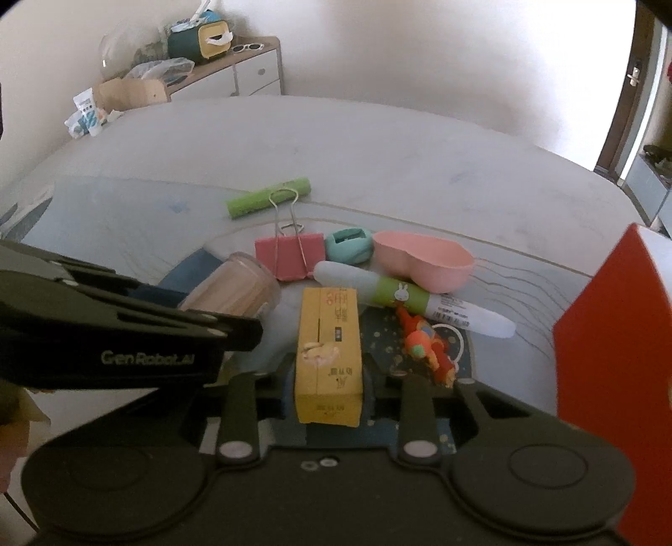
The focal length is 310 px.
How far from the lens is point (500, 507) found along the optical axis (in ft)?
0.119

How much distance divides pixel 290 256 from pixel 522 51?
1.018 m

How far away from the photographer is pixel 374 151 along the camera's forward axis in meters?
0.312

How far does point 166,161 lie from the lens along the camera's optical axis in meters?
0.327

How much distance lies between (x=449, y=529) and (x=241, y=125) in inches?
17.52

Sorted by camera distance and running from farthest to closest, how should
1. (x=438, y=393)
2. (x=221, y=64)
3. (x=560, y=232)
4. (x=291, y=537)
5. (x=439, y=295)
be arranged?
(x=221, y=64)
(x=560, y=232)
(x=439, y=295)
(x=438, y=393)
(x=291, y=537)

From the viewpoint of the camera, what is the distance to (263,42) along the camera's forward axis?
0.836m

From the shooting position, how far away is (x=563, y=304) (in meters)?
0.197

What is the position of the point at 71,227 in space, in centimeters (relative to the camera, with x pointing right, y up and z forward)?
(-28.4, 6.2, 24.5)

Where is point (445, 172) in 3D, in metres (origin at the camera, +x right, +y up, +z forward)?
(0.115, 0.117, 0.295)

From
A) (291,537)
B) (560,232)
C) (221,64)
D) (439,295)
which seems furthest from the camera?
(221,64)

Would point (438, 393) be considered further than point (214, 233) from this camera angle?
No

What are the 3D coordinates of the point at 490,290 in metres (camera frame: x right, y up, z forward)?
(0.114, -0.004, 0.208)

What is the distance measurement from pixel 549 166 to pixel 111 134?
763mm

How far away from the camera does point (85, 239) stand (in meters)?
0.232

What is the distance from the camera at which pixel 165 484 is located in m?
0.042

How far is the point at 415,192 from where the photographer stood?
274 millimetres

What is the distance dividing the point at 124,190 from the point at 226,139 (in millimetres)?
143

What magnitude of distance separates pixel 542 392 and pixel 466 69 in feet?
3.300

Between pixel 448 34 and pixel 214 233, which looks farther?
pixel 448 34

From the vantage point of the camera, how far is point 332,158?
304mm

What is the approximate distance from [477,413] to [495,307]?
0.153 meters

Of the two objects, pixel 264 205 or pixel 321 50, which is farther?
pixel 321 50
